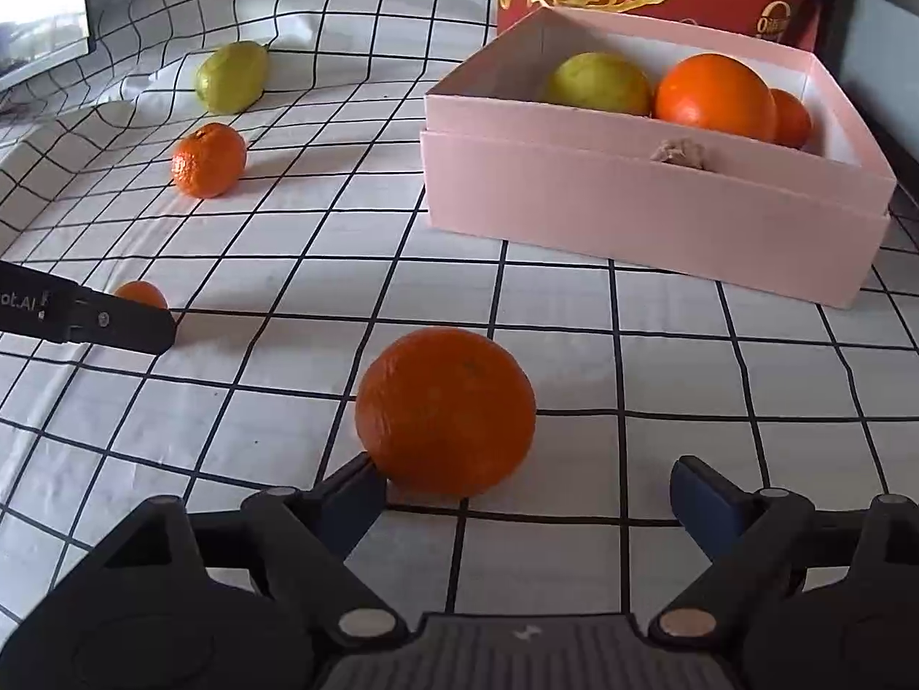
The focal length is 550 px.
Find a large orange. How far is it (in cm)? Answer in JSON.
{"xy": [447, 401], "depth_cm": 11.9}
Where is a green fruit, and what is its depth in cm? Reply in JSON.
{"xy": [232, 78], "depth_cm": 34.8}
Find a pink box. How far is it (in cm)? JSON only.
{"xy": [515, 167], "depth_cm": 21.7}
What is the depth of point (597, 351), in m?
0.20
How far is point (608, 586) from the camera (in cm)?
13.9
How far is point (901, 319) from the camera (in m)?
0.21
